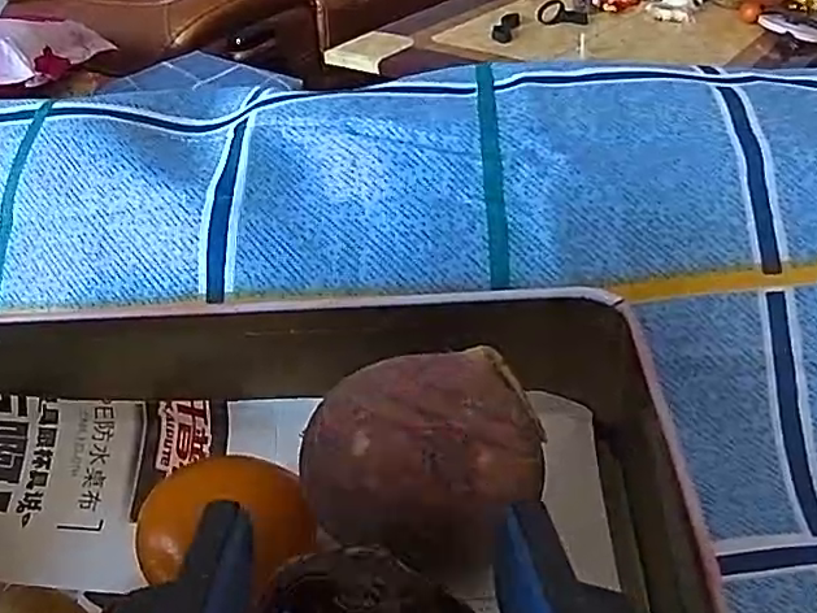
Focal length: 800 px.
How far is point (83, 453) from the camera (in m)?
0.20
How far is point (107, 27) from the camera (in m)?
1.76
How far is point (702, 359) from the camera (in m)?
0.20
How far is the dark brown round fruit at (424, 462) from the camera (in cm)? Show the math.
Physical size ≈ 4.7 cm
Endpoints: (300, 475), (542, 450)
Apparent size = √((542 - 300)² + (475 - 450)²) = 243 px
Depth = focal length · physical size / apparent size = 800 · 4.7 / 243 = 15.5 cm
